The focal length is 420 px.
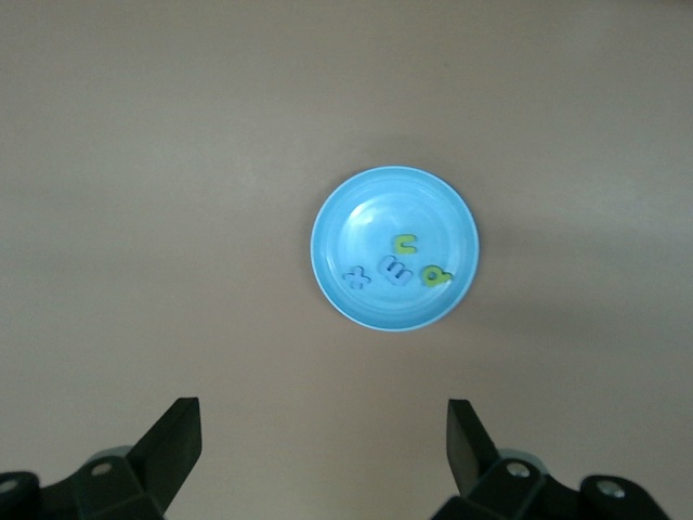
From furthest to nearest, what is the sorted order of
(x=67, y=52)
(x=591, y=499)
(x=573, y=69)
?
(x=67, y=52), (x=573, y=69), (x=591, y=499)

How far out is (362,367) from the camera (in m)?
0.56

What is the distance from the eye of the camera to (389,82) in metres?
0.50

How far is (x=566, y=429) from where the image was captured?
544 millimetres

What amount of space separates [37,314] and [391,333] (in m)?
0.50

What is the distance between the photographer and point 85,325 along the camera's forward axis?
23.08 inches

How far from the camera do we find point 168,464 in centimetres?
12.5

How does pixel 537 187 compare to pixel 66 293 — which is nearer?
pixel 537 187

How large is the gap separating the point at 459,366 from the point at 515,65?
0.37 meters

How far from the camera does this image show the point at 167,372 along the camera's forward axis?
1.919 feet

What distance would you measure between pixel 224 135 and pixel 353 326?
0.29 m

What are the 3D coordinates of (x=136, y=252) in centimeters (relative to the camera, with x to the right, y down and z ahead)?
(-28.8, -1.6, 56.4)

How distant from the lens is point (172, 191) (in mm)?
548

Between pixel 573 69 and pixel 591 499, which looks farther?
pixel 573 69

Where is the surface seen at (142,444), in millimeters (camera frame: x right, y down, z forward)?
(-59, 51, 117)

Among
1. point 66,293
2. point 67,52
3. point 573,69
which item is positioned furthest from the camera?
point 66,293

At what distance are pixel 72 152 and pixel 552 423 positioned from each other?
728mm

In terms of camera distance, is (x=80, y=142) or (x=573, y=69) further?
(x=80, y=142)

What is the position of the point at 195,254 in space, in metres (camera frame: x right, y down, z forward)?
(-0.205, -0.014, 0.557)

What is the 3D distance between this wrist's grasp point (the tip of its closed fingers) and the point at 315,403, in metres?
0.43

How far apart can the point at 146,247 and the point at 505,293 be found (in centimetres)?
47.3

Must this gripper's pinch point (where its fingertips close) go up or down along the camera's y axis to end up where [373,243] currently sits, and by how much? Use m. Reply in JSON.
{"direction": "up", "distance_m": 0.089}

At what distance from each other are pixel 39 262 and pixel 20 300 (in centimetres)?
6.5

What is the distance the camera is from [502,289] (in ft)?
1.73

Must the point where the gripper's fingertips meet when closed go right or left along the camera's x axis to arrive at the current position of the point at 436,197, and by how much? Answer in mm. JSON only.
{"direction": "right", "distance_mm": 115}

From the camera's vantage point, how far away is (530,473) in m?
0.10

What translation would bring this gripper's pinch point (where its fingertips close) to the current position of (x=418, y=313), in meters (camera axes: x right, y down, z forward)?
(0.096, -0.001, 0.359)
